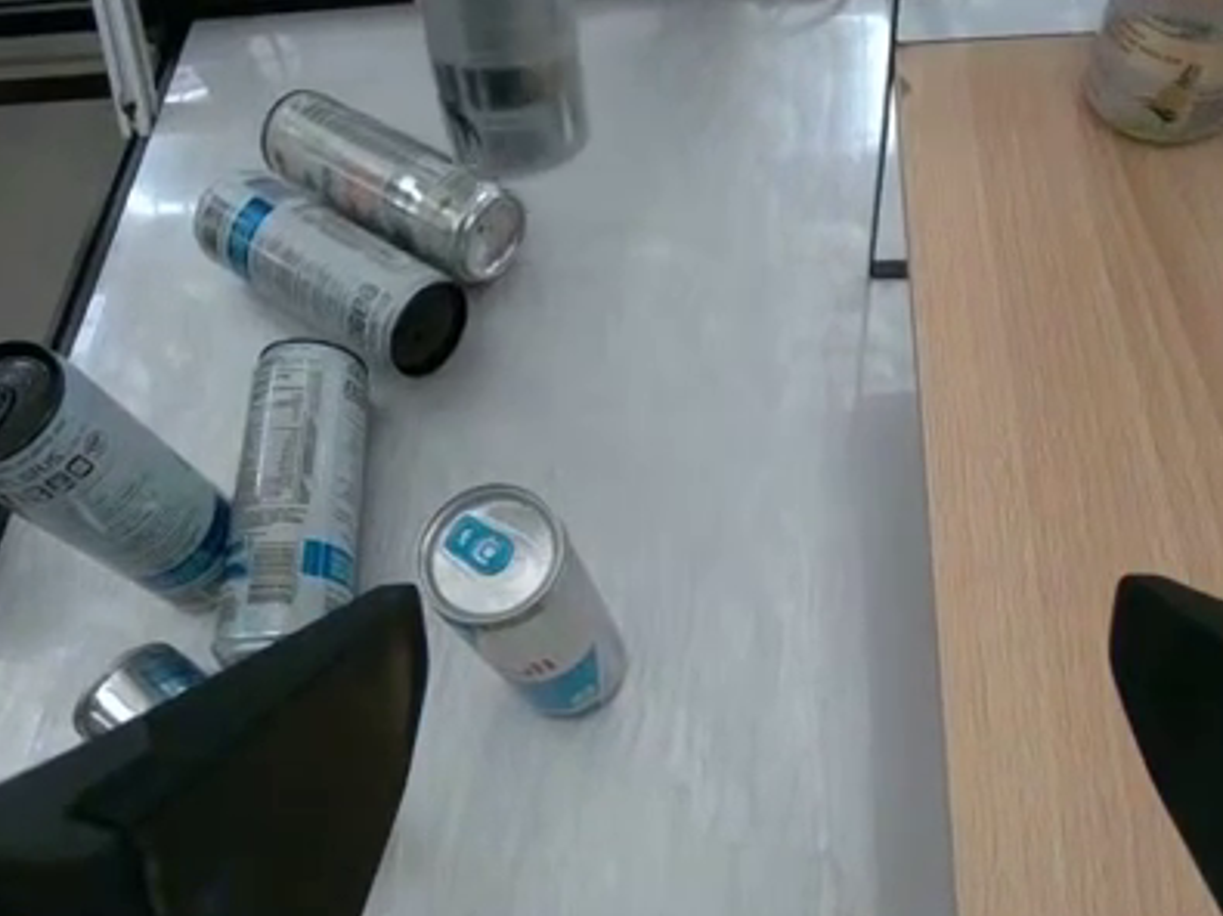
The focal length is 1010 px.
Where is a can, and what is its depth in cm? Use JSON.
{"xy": [26, 428], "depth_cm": 35.9}
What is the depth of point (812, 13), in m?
0.64
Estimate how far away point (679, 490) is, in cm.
49.3
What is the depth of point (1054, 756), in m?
0.28
